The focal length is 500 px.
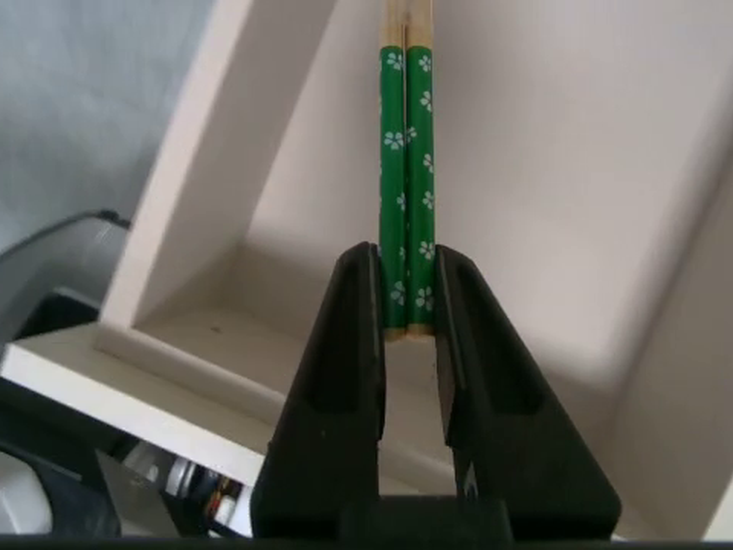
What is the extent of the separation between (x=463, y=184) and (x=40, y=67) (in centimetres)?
76.4

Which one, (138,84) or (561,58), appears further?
(138,84)

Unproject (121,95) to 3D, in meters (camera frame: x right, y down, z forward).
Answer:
(-0.384, -0.282, 0.782)

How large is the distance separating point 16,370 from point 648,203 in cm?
41.8

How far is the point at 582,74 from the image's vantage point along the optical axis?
0.38 m

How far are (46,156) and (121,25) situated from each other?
24.0 centimetres

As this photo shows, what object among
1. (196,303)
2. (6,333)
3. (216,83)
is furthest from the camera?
(6,333)

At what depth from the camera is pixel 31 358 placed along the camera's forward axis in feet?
0.76

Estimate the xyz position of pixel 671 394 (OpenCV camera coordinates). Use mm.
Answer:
(198, 78, 323)

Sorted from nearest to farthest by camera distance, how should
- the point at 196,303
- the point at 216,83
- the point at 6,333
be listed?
the point at 216,83
the point at 196,303
the point at 6,333

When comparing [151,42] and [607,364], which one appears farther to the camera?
[151,42]

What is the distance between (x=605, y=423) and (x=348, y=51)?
13.82 inches

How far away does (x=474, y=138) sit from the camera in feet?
1.29

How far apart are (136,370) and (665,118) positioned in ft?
1.32

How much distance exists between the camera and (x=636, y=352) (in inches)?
15.09

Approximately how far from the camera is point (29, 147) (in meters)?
0.80

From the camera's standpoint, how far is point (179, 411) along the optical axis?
0.780 feet

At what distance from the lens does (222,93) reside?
0.27 meters

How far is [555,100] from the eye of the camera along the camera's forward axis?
384mm

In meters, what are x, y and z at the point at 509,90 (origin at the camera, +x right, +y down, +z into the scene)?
(0.111, -0.143, 0.387)

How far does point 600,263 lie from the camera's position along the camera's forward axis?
0.39 m

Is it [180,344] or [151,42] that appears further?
[151,42]

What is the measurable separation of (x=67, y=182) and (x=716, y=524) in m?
0.89
